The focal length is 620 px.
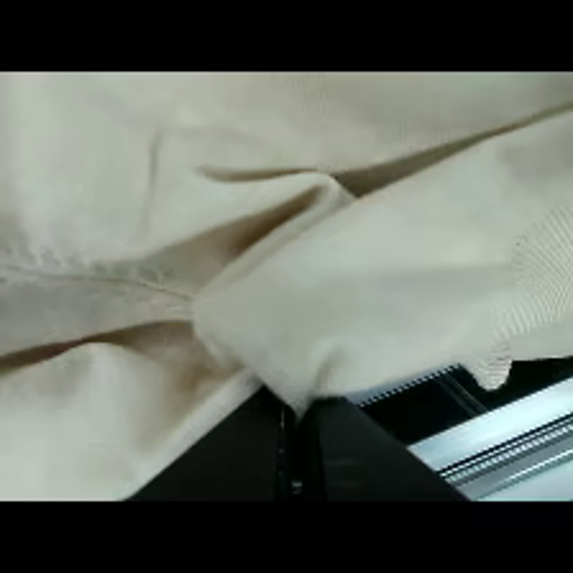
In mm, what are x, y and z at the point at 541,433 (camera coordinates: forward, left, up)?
(343, -149, -77)

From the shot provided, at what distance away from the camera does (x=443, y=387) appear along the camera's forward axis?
318 mm

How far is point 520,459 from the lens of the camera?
345mm

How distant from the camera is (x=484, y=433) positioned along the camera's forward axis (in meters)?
0.334

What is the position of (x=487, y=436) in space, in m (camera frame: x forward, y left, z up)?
(0.335, -0.116, -0.077)

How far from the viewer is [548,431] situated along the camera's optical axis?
1.128ft

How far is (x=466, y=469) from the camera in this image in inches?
13.35

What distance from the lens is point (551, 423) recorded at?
342 mm

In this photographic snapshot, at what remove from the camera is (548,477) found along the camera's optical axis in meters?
0.345

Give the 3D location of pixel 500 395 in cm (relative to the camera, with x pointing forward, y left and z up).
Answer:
(32.8, -12.0, -5.3)

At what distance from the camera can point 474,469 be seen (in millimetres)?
340

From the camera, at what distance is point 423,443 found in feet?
1.073
